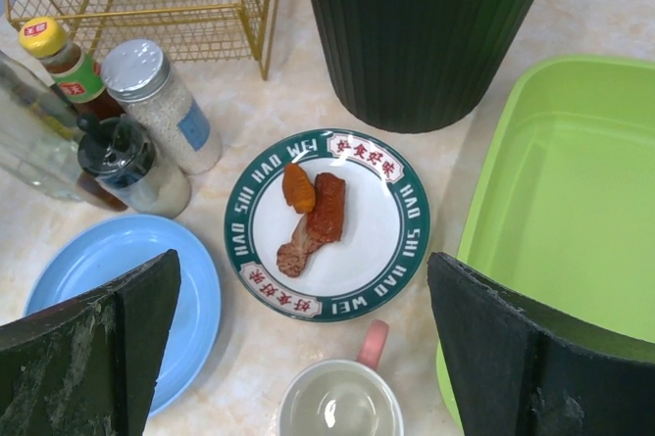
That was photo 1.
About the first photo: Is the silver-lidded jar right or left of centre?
left
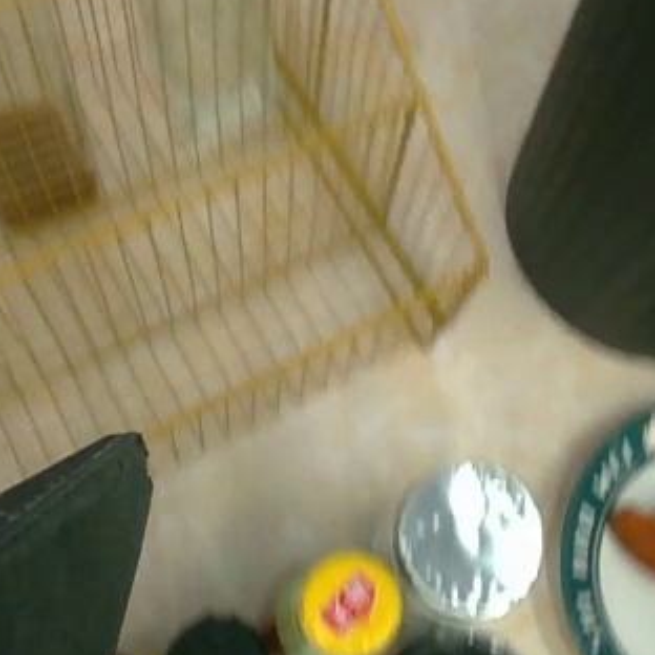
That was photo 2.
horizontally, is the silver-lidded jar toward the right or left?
right
